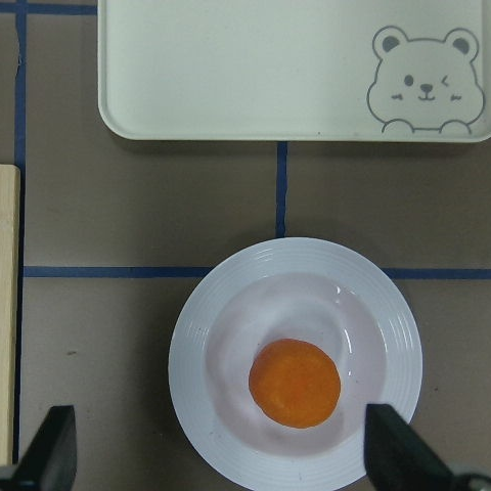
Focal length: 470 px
Please estimate how far the round plate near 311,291 lies ahead of the gripper tips along its pointing axis. Reply in plain English.
The forward offset of the round plate from the gripper's fingertips along the gripper's pointing direction is 11.3 inches.
What direction, left or right, puts the gripper in line with the tray near 376,71? Reply in plain English.
Horizontally, the tray near 376,71 is offset from the gripper to the right.
If the hand keeps moving straight where it points, how far until the fingertips are level with the orange? Reply in plain English.
Moving straight along its axis, the tool tip reaches the level of the orange after 8.8 inches.
Please report the left/right offset of the round plate from the gripper. Reply in plain English.
Centering the tool tip on the round plate calls for a sideways translation of 4.3 inches right.
